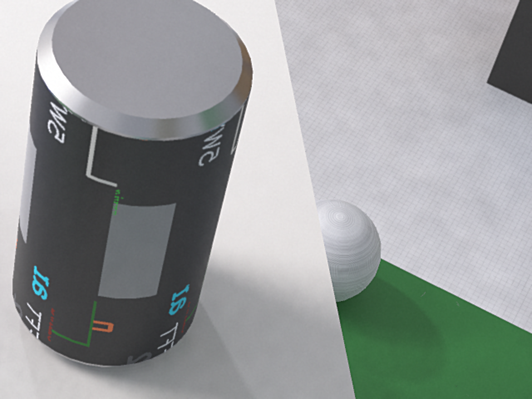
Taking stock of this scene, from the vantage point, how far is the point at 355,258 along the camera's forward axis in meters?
0.827

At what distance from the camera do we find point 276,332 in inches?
22.15

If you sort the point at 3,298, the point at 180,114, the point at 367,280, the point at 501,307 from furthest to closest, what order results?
the point at 501,307 → the point at 367,280 → the point at 3,298 → the point at 180,114

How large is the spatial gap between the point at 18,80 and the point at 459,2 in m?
2.008

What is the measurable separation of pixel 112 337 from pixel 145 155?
0.090 m

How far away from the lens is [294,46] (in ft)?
7.931

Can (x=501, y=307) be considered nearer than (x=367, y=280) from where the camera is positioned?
No

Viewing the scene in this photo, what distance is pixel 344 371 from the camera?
0.556m

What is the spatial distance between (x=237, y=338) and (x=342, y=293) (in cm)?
28.4

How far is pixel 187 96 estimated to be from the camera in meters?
0.460

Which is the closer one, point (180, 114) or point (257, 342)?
point (180, 114)

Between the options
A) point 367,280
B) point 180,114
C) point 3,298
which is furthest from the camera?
point 367,280

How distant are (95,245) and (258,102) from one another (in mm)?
171

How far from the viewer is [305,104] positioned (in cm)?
233.5

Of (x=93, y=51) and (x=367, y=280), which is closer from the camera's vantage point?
(x=93, y=51)

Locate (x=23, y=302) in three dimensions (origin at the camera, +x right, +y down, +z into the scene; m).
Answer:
(-0.083, 0.035, 0.532)

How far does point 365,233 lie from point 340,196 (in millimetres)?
1389

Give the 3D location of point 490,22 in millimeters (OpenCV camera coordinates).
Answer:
(367, -289, 2546)

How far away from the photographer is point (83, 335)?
52.1 centimetres

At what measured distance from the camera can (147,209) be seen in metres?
0.474

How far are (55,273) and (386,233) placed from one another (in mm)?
1702

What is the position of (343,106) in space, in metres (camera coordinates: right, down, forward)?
(0.117, -0.140, 2.347)

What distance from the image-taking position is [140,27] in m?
0.476
